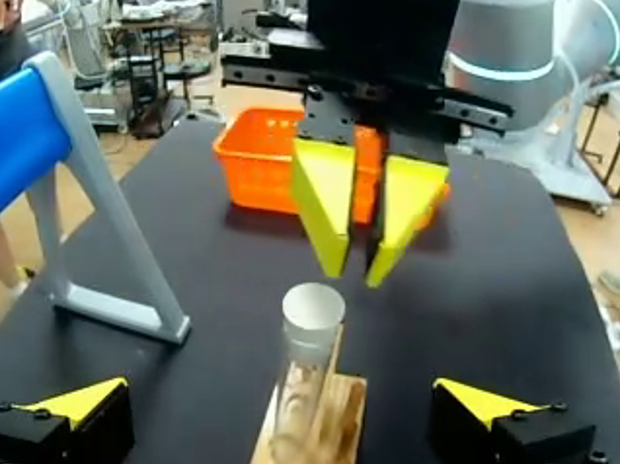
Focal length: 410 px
[request] I'd like to know the distance between the surface at (x=439, y=258) and the surface at (x=369, y=51). [millimeters]
[reply] The actual distance between the surface at (x=439, y=258) and the surface at (x=369, y=51) is close to 361 mm.
[request] Say the depth of the surface at (x=59, y=116). [millimeters]
[reply] The distance from the camera to the surface at (x=59, y=116) is 238 mm.
[request] How far from the camera would you say the surface at (x=511, y=367) is? [millimeters]
[reply] The camera sees the surface at (x=511, y=367) at a depth of 369 mm.
[request] Does the camera see the surface at (x=242, y=102) at a greater distance than the surface at (x=369, y=51)?
[reply] yes
